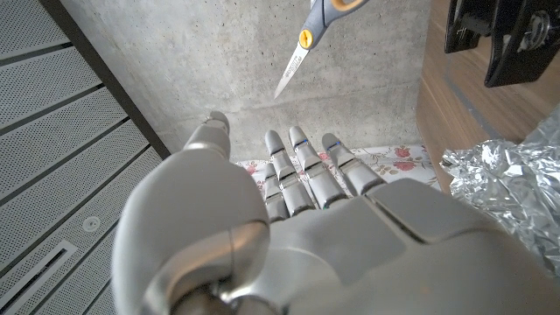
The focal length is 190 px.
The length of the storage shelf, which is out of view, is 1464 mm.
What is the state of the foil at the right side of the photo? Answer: Crumpled
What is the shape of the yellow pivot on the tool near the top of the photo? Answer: Round
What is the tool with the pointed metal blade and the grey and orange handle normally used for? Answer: It is normally used for cutting materials such as paper or fabric.
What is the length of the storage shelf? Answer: The length of the storage shelf is 1464 mm.
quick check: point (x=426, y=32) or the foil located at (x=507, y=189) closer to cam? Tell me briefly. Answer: the foil located at (x=507, y=189)
